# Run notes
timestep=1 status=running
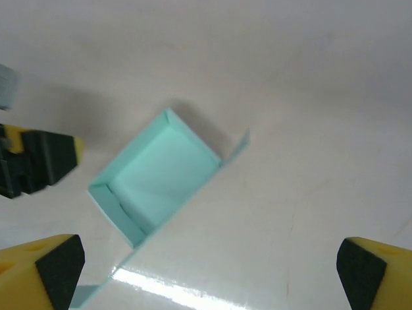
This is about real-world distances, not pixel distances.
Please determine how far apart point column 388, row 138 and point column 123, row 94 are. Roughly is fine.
38 cm

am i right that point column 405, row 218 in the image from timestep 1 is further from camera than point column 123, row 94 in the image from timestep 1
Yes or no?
No

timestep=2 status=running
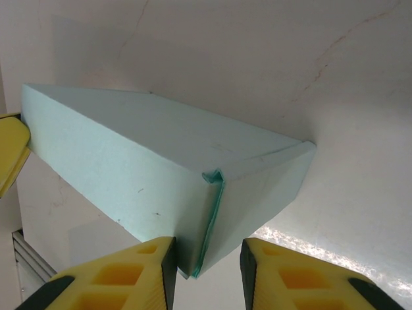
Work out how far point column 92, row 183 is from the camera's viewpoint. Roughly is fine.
12 cm

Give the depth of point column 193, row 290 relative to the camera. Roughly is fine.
24 cm

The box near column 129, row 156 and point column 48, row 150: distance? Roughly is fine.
7 cm

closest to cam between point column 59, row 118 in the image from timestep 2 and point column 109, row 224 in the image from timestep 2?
Point column 59, row 118 in the image from timestep 2

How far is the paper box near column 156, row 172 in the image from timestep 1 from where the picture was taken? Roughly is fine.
37 cm

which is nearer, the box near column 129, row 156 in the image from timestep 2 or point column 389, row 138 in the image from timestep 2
The box near column 129, row 156 in the image from timestep 2

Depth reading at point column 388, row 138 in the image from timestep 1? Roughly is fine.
34 cm

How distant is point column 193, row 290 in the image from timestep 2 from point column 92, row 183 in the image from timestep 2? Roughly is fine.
17 cm

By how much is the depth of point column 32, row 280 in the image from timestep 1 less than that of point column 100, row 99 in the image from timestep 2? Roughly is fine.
9 cm

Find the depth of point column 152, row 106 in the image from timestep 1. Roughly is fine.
39 cm

